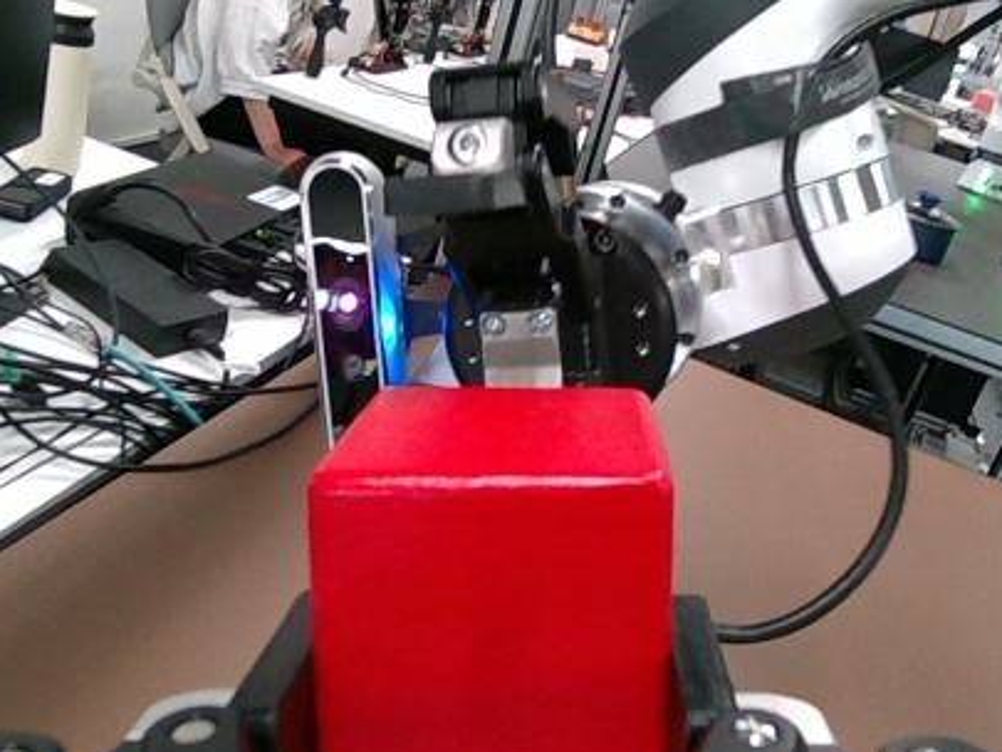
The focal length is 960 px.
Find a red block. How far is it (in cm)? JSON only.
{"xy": [488, 520], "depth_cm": 12.6}
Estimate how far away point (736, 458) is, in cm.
104.5
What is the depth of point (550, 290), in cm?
36.2
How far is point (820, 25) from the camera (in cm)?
38.8
